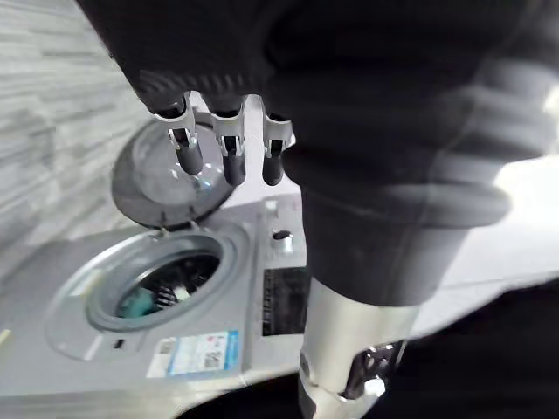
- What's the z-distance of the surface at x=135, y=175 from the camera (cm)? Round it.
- The surface at x=135, y=175 lies at roughly 82 cm from the camera.
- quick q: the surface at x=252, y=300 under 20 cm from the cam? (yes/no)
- No.
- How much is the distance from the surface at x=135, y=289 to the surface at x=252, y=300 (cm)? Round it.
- The surface at x=135, y=289 and the surface at x=252, y=300 are 39 cm apart.
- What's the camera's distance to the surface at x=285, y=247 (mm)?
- Relative to the camera, the surface at x=285, y=247 sits at a depth of 549 mm.
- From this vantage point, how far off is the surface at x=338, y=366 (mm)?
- The surface at x=338, y=366 lies at roughly 103 mm from the camera.
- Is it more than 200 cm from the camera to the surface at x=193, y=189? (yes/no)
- No.
